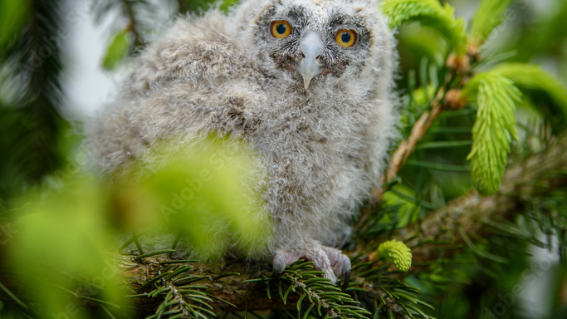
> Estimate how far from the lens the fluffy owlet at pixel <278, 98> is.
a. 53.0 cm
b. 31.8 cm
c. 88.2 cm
b. 31.8 cm
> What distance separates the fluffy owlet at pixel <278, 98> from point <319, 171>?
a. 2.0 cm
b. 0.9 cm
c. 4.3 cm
c. 4.3 cm
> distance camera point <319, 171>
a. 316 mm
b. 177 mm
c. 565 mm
a. 316 mm
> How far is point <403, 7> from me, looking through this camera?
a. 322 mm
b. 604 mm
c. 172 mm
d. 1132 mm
a. 322 mm
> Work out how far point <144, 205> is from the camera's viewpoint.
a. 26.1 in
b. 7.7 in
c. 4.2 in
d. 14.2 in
b. 7.7 in
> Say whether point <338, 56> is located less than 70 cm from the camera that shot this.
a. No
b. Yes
b. Yes
